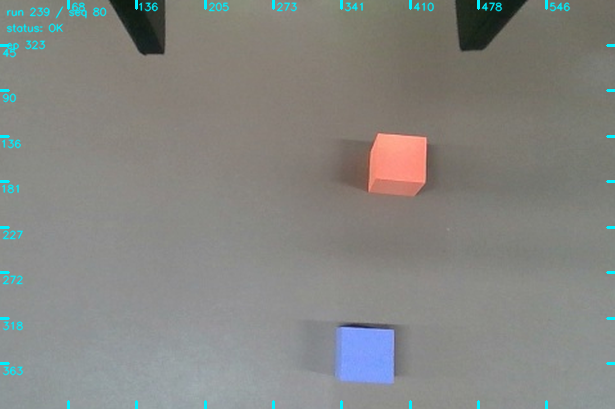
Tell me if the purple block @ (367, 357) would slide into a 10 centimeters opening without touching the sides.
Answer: Yep
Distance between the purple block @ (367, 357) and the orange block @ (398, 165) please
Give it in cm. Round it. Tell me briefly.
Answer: About 24 centimeters apart.
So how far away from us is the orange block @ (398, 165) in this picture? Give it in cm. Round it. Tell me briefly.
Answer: About 62 centimeters from the camera.
